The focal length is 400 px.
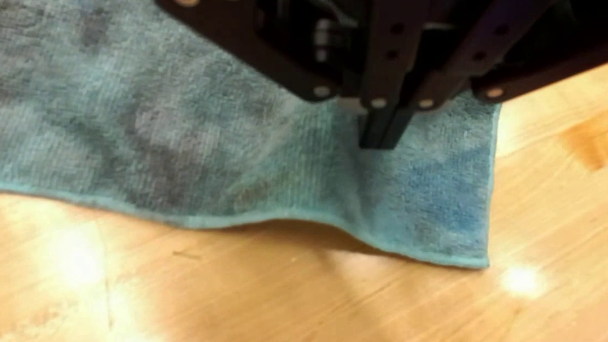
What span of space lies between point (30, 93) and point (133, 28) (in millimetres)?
52

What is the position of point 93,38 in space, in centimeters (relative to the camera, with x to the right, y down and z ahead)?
(-9.5, -6.0, 17.8)

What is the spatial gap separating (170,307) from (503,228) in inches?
6.04

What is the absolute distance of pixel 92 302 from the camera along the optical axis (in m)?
0.155

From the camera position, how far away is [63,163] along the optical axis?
6.34 inches

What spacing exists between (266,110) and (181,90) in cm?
3.9

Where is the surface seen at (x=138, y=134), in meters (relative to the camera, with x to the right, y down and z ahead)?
(-0.071, -0.015, 0.169)

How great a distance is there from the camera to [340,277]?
17.3cm

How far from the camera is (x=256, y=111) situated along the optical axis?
7.02 inches

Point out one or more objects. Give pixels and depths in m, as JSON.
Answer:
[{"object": "teal towel", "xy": [171, 131], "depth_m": 0.171}, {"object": "wooden table", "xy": [216, 307], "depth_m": 0.162}]

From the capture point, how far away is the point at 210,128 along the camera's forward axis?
17.5cm

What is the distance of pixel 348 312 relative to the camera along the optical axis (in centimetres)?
17.1

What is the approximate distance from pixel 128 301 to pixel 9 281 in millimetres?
45

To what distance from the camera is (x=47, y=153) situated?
0.161 meters

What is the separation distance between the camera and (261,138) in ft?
0.576
